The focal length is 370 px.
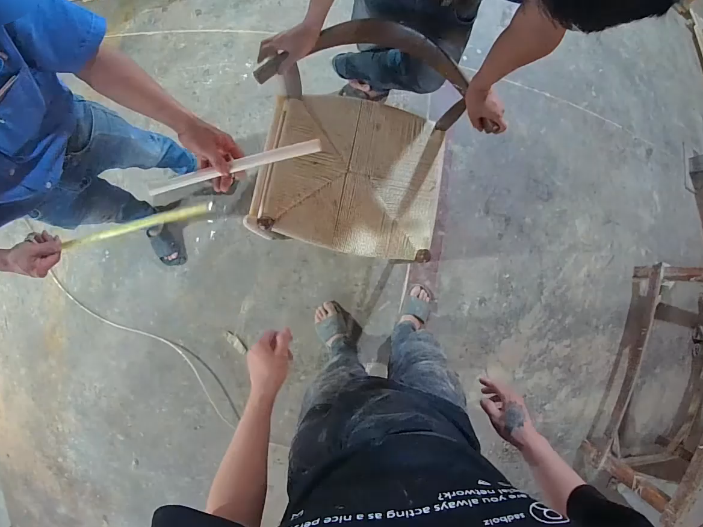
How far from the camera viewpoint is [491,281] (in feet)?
4.97

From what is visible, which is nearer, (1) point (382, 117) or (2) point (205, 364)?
(1) point (382, 117)

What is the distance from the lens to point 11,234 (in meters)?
1.38

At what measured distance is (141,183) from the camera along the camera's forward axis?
139.5 centimetres

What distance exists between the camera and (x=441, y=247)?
148.3 centimetres

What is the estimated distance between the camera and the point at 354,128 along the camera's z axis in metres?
0.99

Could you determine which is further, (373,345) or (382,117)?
(373,345)

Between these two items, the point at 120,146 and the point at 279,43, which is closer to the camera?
the point at 279,43

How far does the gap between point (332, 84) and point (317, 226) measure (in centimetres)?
75.0

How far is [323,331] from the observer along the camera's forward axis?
55.61 inches

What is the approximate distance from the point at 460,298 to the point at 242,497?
126.7 centimetres

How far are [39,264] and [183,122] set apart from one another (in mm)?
375

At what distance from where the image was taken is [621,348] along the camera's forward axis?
5.271 feet

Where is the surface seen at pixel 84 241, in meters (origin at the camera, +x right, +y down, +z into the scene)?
(-0.447, -0.035, 0.501)

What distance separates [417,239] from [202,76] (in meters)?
1.17

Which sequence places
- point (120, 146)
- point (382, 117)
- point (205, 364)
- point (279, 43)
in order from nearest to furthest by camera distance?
point (279, 43) < point (120, 146) < point (382, 117) < point (205, 364)

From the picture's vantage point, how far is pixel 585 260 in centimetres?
156.4

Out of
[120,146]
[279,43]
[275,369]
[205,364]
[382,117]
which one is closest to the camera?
[275,369]

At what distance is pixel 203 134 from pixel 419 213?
60.2 centimetres

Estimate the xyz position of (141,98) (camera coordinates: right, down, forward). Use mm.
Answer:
(-363, -293, 527)

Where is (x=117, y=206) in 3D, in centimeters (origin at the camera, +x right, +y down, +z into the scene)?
(-68.4, -16.7, 91.9)

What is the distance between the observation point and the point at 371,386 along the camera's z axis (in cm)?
60.3

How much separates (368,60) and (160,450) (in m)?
1.93
